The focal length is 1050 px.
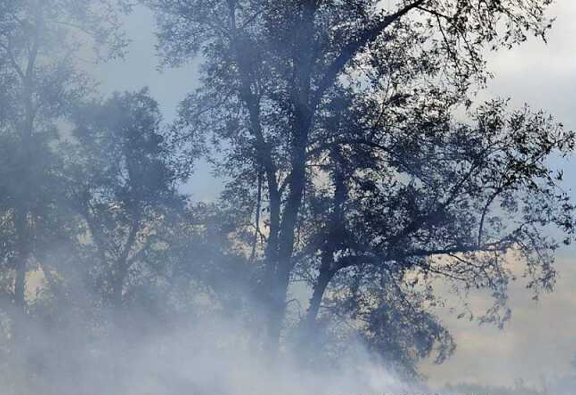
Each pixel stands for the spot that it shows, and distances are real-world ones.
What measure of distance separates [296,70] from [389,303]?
212 inches

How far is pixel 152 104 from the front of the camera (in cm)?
2614

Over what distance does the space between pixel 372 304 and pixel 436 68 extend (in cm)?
516

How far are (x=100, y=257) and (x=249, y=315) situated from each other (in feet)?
17.5

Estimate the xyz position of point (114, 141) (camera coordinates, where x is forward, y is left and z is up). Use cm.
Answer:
(2549, 423, 137)

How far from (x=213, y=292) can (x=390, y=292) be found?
3.88 metres

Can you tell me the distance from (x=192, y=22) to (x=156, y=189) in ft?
14.1

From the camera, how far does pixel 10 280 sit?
24.4 meters

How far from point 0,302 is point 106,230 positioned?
336 centimetres

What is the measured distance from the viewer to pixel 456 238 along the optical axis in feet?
69.2

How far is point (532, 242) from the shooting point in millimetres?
20895

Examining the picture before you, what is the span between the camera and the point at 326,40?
21.2 meters

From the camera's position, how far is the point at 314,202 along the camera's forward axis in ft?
72.5

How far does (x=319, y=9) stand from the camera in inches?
848

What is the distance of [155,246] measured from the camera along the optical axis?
2550 cm

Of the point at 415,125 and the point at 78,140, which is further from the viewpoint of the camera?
the point at 78,140

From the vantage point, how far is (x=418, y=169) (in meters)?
21.2

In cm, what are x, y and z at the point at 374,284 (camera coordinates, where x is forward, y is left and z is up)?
(2218, -181, -183)

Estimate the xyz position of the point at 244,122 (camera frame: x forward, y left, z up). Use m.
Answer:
(22.32, 0.93, 1.59)

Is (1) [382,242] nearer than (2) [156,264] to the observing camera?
Yes
